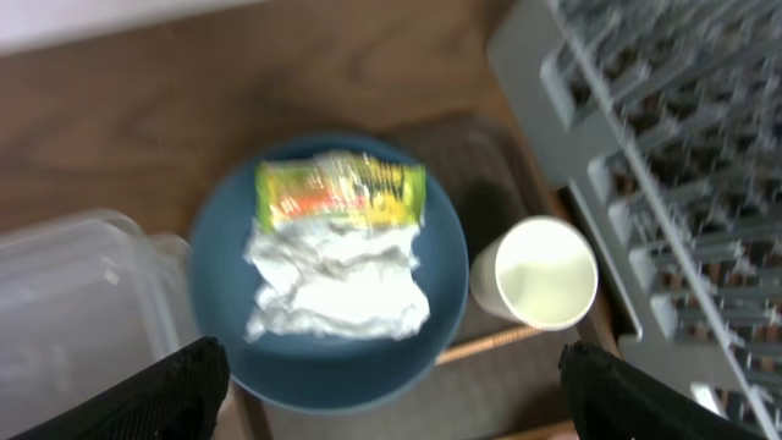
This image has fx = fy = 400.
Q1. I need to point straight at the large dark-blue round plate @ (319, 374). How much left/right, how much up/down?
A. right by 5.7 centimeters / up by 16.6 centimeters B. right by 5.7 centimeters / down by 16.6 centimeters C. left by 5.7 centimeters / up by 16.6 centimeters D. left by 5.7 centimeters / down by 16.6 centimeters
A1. D

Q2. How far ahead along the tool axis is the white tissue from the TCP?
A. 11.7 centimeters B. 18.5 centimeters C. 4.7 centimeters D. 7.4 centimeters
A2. B

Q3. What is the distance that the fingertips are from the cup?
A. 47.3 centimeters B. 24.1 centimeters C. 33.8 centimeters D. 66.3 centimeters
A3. B

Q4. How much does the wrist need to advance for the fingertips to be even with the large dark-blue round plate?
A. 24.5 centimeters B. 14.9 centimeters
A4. B

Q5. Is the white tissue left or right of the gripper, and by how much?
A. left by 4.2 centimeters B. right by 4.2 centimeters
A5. A

